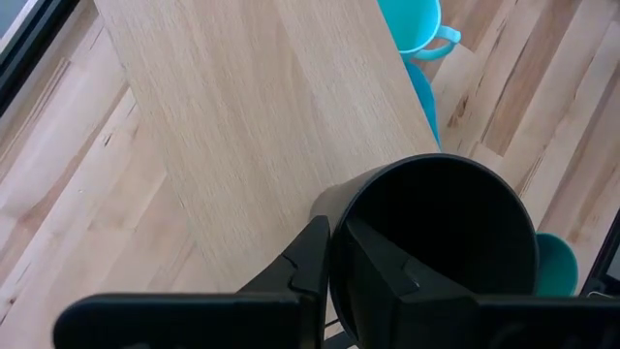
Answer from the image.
Is the gripper to the left of the black cup located at column 436, row 203 in the image?
Answer: Yes
where's the green cup located at column 558, row 272 from the tool tip, lateral vertical and depth
Report lengths in cm.
Answer: Right 24.1 cm, down 14.5 cm, forward 17.0 cm
Please report the distance between the lens and the mint-turquoise ceramic mug located at column 412, row 15. Report lengths in cm.
Answer: 33.7 cm
